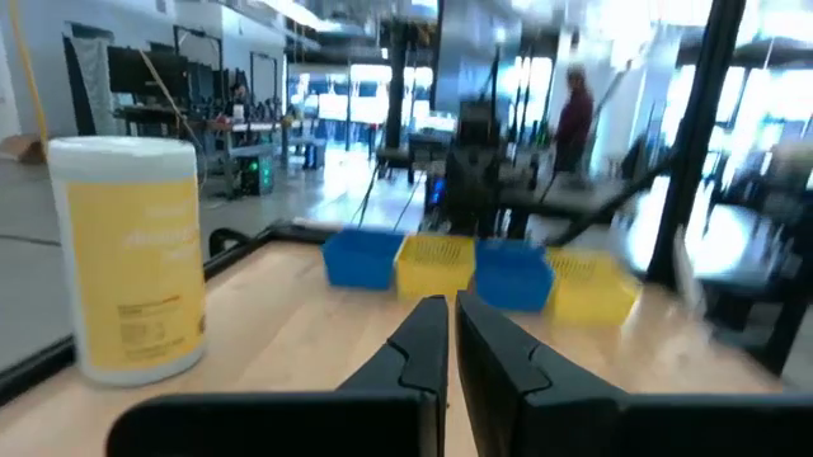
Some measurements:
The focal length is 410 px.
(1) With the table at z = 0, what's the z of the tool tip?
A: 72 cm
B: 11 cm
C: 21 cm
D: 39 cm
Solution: C
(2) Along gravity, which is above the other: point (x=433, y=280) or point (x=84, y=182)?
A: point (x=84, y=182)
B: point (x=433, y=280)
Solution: A
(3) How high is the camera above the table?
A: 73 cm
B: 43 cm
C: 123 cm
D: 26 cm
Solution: D
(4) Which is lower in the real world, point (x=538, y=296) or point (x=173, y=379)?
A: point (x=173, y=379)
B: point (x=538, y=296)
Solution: A
